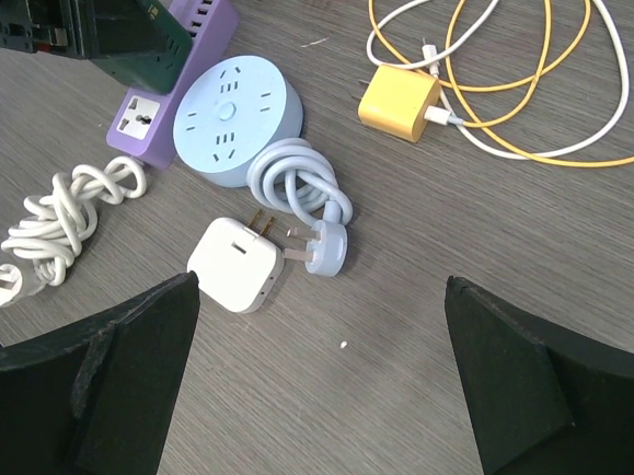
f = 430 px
I'd like the distance from the camera to the point at (103, 24). (in centimetres)

roughly 26.5 centimetres

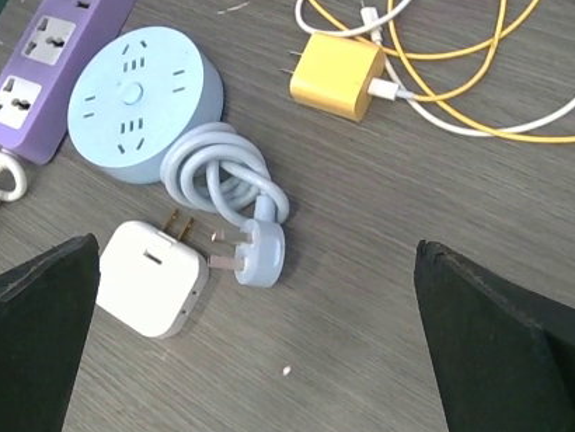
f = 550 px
I'd like the distance from the camera to the point at (499, 372). (in centimetres)

roughly 9.8 centimetres

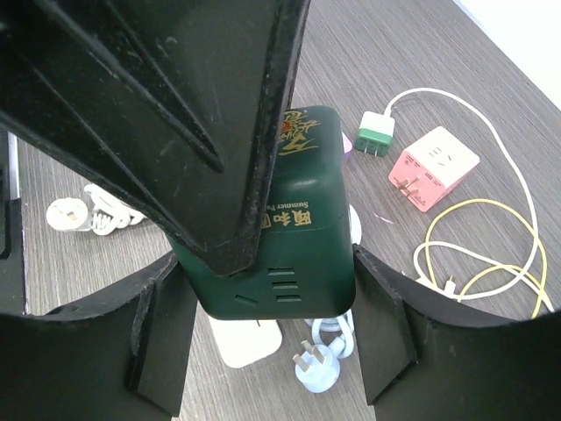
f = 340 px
I'd like the distance from the camera to the point at (152, 180). (in centimetres)

roughly 7.9 centimetres

